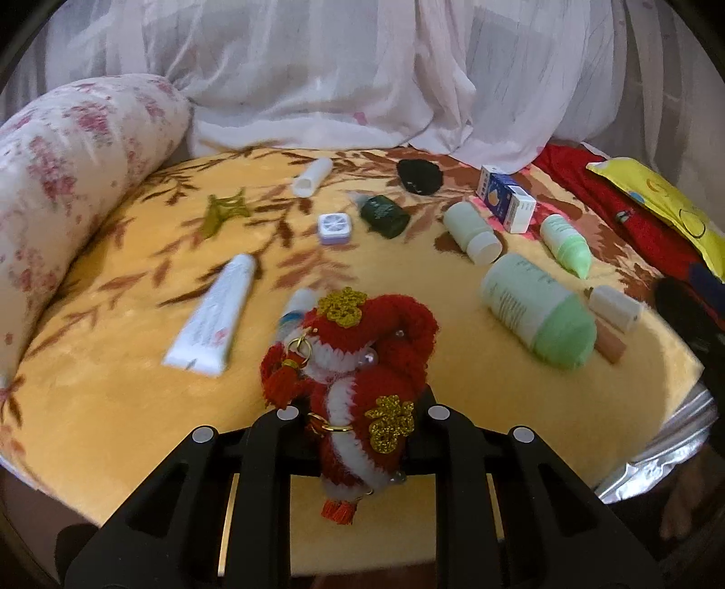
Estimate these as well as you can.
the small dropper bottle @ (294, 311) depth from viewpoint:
15.8 cm
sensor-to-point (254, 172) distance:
41.1 cm
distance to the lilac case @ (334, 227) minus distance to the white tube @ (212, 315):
11.0 cm
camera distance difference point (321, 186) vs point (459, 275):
11.7 cm
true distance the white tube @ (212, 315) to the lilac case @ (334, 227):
15.1 cm
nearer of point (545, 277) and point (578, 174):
point (545, 277)
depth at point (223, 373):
13.7 cm
